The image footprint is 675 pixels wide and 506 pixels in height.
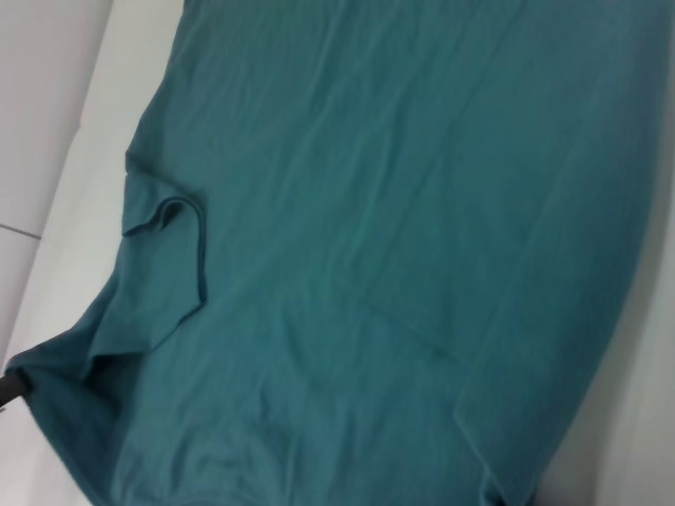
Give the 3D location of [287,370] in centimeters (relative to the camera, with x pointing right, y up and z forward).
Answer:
(-3.1, -6.3, 35.1)

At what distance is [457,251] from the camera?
0.928 ft

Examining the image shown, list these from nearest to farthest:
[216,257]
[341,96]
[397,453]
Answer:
[397,453] < [341,96] < [216,257]

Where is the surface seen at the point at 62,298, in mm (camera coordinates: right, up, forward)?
(-308, -47, 708)

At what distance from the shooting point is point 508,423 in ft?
0.81

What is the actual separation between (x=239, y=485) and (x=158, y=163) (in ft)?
1.06

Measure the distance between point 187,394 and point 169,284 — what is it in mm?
96

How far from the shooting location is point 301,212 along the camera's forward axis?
375 mm

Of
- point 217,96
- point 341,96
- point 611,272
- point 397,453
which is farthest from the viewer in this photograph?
point 217,96

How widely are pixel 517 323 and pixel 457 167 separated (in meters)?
0.08

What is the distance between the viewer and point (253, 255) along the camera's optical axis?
404 mm

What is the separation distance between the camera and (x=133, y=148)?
0.59 metres

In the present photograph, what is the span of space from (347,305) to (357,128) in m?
0.10

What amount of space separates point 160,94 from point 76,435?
31.4 centimetres

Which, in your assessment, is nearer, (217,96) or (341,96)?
(341,96)

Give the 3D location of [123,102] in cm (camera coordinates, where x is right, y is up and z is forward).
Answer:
(-25.7, 17.9, 75.5)

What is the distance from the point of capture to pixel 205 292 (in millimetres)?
441

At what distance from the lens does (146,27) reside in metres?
0.78

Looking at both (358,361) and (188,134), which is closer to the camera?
(358,361)

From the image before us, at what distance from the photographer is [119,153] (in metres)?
0.71

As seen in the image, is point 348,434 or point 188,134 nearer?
point 348,434

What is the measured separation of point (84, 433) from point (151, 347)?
0.09 m

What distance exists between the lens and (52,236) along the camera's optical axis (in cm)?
83.6
